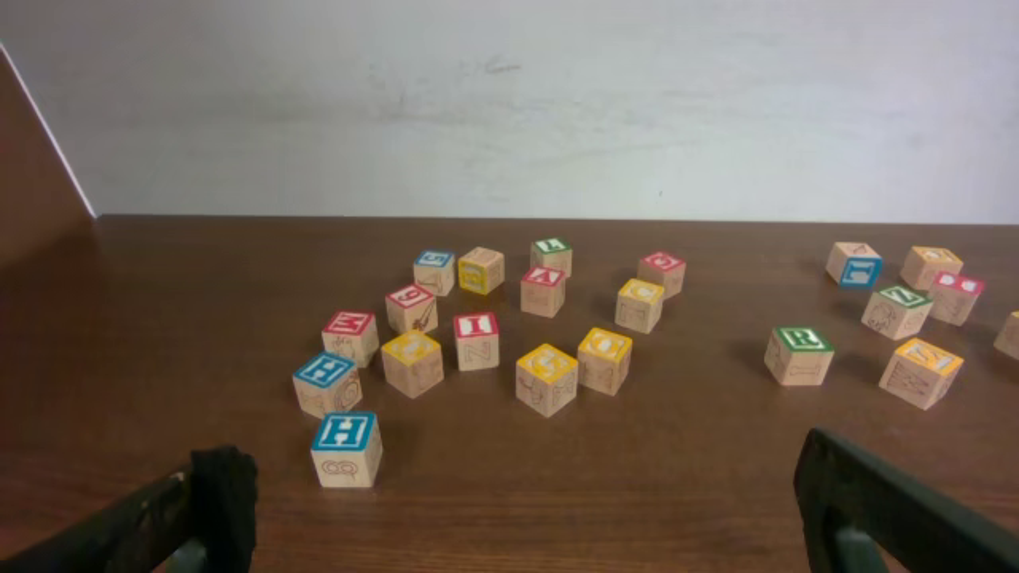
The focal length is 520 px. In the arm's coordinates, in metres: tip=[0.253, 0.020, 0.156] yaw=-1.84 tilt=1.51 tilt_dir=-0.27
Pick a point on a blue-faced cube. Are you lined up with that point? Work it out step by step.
Blue-faced cube: at (327, 381)
Where the gripper would land if lowered straight down: below the picture
Gap right in the picture ≈ -0.116 m
Gap up in the picture ≈ 0.190 m
Picture right, in the arm's axes = (cos(yaw), sin(yaw)) = (cos(-1.84), sin(-1.84)) = (-0.266, -0.964)
Picture up, in the arm's axes = (-sin(yaw), cos(yaw)) = (0.964, -0.266)
Move = gap right × picture right + gap up × picture up = -0.116 × (-0.266, -0.964) + 0.190 × (0.964, -0.266) = (0.214, 0.061) m
New position = tip + move = (0.253, 0.020) + (0.214, 0.061) = (0.467, 0.081) m
Length of the move = √(0.214² + 0.061²) = 0.223 m
Lined up (within 0.02 m)? 0.223 ≥ 0.02, so no
